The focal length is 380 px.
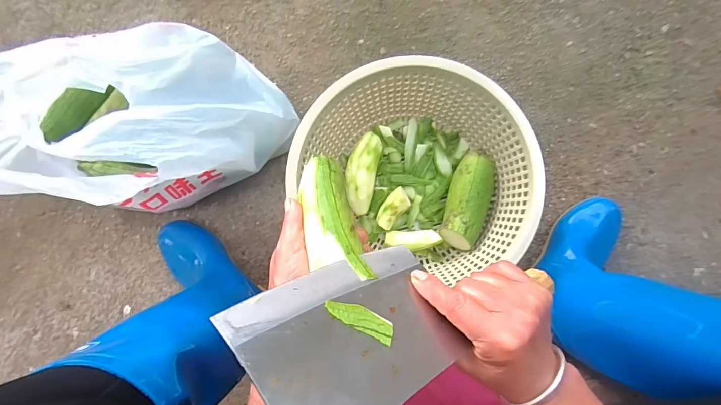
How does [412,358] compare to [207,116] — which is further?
[207,116]

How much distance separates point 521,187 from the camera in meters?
0.502

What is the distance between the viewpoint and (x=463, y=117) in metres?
0.560

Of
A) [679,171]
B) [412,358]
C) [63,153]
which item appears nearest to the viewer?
[412,358]

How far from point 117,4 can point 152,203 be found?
0.391 metres

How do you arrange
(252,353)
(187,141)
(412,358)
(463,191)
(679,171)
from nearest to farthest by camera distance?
(252,353) → (412,358) → (187,141) → (463,191) → (679,171)

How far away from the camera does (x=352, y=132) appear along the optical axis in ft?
1.946

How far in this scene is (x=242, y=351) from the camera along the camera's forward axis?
0.666 feet

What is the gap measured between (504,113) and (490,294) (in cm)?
30.1

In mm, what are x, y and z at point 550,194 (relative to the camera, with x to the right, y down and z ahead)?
(308, -13, 609)

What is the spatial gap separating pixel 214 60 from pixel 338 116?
0.176 metres

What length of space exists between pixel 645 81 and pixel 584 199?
0.711 ft

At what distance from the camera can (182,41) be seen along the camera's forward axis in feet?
1.539

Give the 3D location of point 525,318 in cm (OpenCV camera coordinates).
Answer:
(11.0, 7.7, 25.1)

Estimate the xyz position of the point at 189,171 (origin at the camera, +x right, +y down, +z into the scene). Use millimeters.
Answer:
(-184, -34, 405)

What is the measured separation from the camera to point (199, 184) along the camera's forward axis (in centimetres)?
51.9

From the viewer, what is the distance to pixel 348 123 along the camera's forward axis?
567mm

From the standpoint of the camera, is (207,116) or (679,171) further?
(679,171)

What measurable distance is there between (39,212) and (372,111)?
58.0cm

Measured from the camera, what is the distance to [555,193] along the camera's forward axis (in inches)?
23.91

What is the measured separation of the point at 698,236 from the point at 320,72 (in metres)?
0.651

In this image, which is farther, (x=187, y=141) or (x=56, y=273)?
(x=56, y=273)

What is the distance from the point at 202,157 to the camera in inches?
16.41
